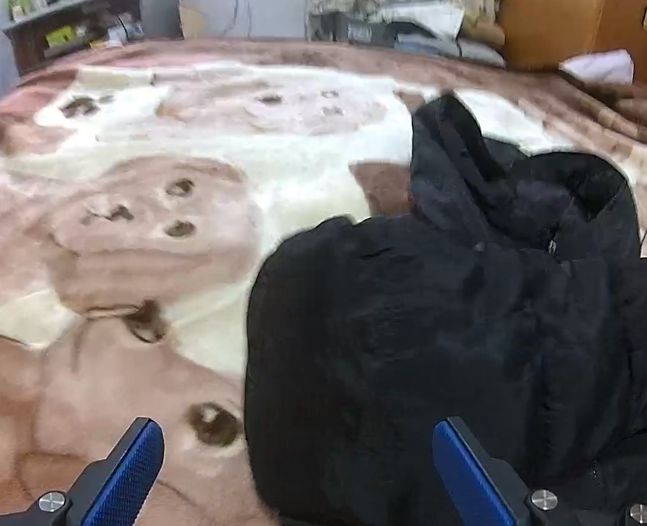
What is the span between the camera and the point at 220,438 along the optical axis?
233mm

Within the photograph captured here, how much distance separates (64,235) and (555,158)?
1.906 ft

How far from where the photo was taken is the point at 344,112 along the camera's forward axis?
60.7cm

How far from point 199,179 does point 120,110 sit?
32.2 cm

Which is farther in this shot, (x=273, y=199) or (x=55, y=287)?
(x=273, y=199)

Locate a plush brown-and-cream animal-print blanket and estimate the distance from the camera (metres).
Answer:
(69,328), 0.271 metres

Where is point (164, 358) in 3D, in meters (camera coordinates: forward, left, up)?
(0.270, 0.122, -0.071)

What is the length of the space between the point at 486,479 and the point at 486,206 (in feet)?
1.058

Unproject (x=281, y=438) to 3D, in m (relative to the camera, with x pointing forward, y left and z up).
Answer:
(0.200, 0.023, -0.099)

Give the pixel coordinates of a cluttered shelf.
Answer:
[81,10]

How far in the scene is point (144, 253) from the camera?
0.327m

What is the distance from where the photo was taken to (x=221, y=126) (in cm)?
53.9

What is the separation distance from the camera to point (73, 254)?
1.045 ft

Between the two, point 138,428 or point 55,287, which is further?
point 55,287

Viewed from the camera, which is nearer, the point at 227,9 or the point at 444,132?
the point at 444,132

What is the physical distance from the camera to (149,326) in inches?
11.21

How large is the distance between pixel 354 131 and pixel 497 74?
0.665m

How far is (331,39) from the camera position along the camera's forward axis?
146.0cm

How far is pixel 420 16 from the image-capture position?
1331mm
